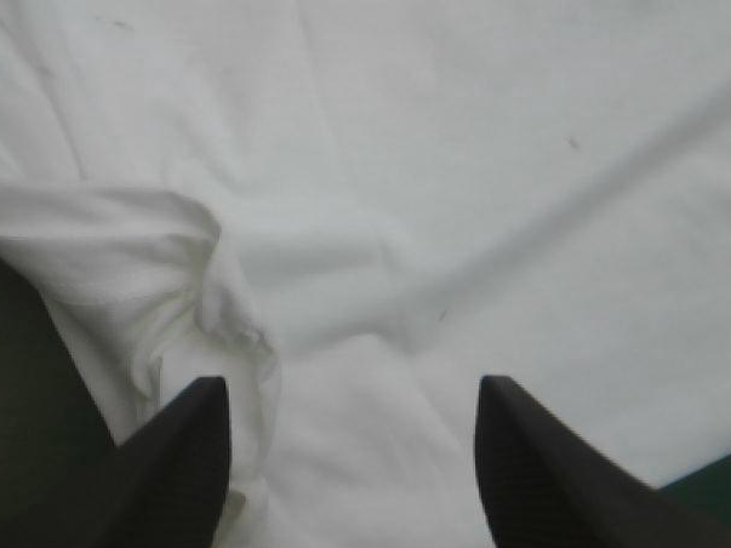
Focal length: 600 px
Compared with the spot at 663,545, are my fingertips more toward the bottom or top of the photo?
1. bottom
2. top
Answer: 2.
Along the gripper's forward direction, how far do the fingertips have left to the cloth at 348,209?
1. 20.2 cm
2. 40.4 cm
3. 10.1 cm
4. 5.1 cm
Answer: 3.
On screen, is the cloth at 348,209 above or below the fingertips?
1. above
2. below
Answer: 1.
